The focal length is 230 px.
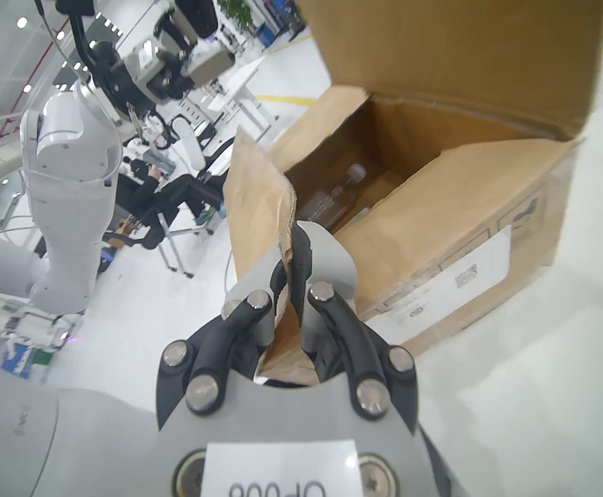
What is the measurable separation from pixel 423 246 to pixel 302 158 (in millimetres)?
173

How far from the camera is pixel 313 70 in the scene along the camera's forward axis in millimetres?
2712

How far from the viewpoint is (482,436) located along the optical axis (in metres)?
0.174

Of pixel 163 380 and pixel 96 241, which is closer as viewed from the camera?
pixel 163 380

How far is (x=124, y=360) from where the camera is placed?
2.020 metres

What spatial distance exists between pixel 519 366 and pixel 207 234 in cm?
241.0

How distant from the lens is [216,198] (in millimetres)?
2095

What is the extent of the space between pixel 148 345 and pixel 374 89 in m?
2.387

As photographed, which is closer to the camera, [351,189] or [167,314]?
[351,189]

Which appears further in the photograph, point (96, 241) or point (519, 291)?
point (96, 241)

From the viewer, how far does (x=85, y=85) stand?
8.92 inches

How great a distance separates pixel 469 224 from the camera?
4.98 inches

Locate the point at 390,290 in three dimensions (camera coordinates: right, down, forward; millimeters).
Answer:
(58, 29, 136)

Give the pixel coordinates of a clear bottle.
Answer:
(350, 179)

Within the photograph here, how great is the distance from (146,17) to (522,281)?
711.9 cm

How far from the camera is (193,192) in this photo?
2.002 m

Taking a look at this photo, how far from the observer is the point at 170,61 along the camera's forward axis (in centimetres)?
21.5

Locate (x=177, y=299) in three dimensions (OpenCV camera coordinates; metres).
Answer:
(-1.040, 0.510, 2.011)
